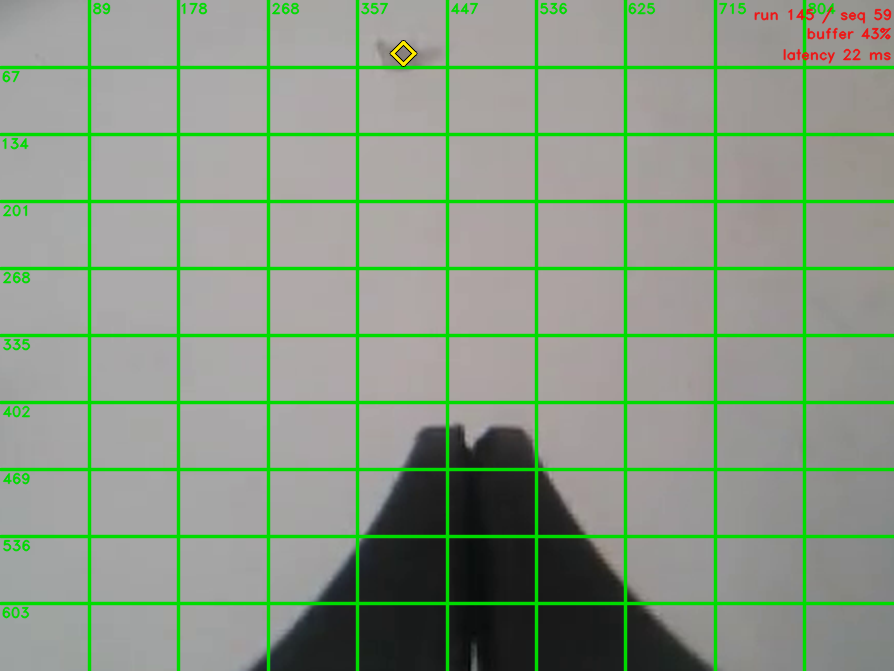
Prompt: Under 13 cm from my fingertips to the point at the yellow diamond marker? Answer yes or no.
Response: No

